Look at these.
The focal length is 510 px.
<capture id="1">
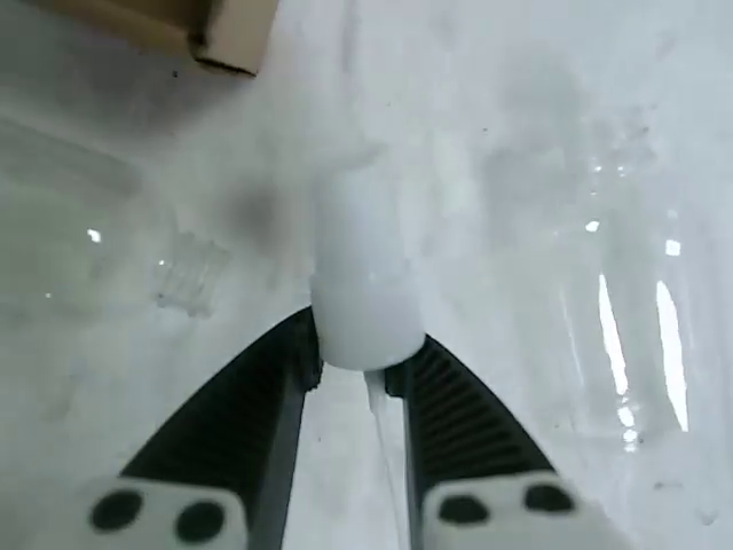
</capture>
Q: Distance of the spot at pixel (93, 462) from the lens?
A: 17.3 centimeters
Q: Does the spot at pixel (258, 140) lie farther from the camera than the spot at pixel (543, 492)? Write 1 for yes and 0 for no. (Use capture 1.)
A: 1
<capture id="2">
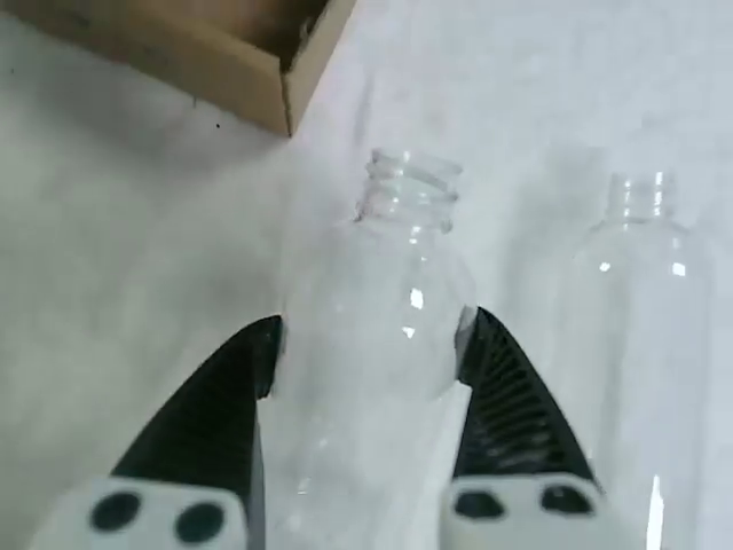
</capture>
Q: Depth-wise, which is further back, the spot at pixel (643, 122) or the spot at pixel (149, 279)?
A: the spot at pixel (643, 122)
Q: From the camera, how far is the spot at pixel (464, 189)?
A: 18.4 centimeters
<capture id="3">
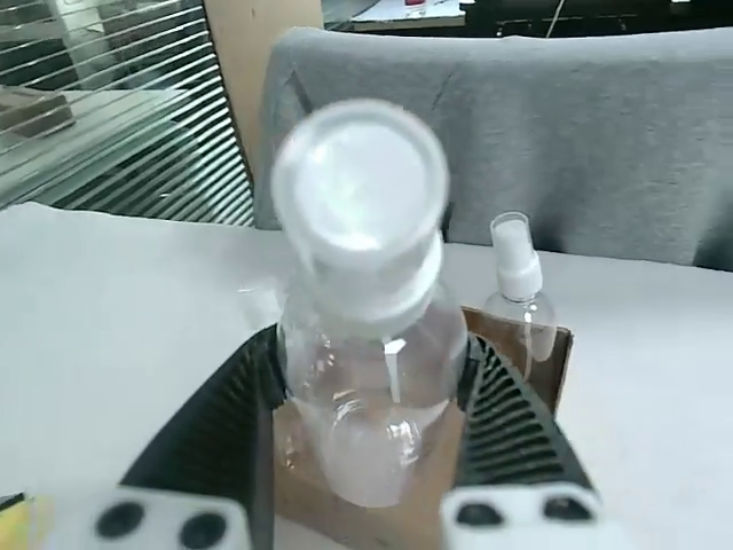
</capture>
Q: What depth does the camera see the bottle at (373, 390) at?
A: 12.0 centimeters
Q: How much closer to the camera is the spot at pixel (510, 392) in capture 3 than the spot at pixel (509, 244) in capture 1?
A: 4.6 centimeters
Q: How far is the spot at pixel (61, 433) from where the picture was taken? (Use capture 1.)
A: 17.0 centimeters
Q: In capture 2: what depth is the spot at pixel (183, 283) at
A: 16.9 centimeters
